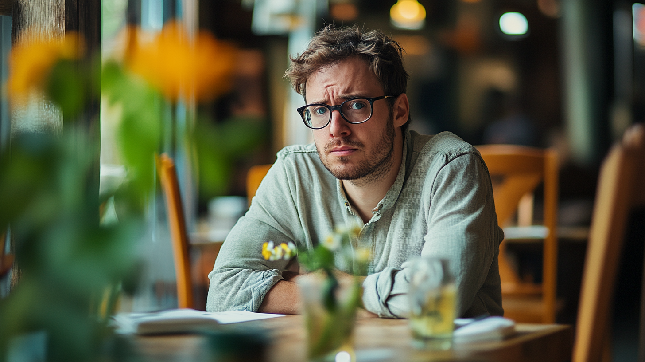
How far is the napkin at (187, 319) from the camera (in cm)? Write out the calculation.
Opposite edges: (113, 325), (284, 315)
Physical size ≈ 22.9 cm
Size in pixels = sqrt((284 - 113)^2 + (325 - 315)^2) = 171 px
Focal length ≈ 1690 px
Distance from the camera = focal length * physical size / size in pixels = 1690 * 22.9 / 171 = 226.3 cm
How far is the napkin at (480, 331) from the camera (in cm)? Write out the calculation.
Opposite edges: (453, 331), (514, 327)
Physical size ≈ 8.1 cm
Size in pixels = sqrt((514 - 453)^2 + (331 - 327)^2) = 61 px
Distance from the camera = focal length * physical size / size in pixels = 1690 * 8.1 / 61 = 224.4 cm
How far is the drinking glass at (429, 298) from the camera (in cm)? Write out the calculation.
Opposite edges: (432, 257), (432, 349)
Physical size ≈ 11.9 cm
Size in pixels = 349 - 257 = 92 px
Distance from the camera = focal length * physical size / size in pixels = 1690 * 11.9 / 92 = 218.6 cm
